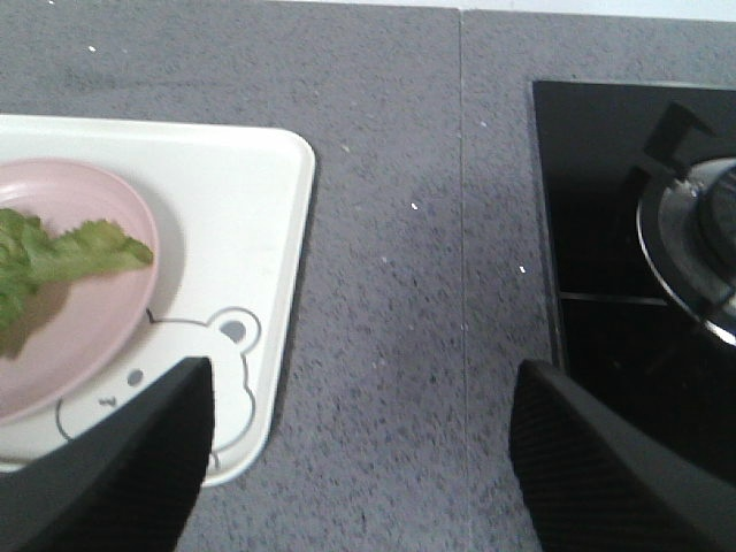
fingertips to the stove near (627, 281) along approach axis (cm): 24.4
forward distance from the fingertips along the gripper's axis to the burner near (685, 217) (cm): 27.7
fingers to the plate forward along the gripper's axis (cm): 21.9
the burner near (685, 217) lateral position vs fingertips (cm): right 22.2
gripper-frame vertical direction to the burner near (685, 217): down
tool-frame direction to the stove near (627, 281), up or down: down
